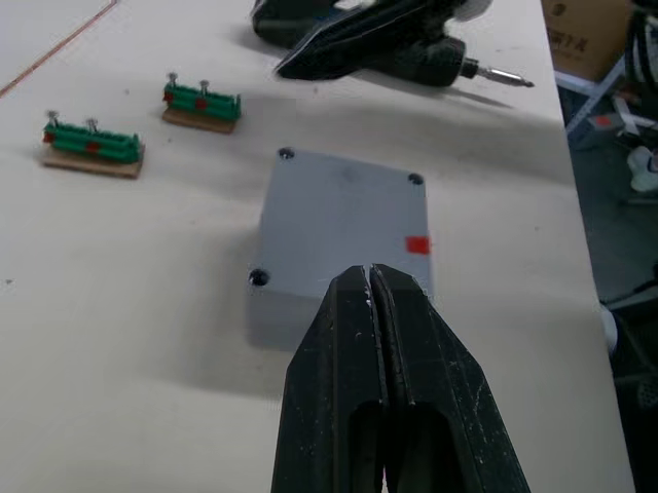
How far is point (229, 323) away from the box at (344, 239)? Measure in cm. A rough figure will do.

7 centimeters

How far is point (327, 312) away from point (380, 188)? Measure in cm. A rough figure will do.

12 centimeters

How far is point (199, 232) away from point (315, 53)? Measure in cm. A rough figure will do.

11 centimeters

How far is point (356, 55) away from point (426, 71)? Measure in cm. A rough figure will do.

14 centimeters

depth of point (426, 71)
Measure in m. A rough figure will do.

0.32 meters

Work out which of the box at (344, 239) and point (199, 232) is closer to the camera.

the box at (344, 239)

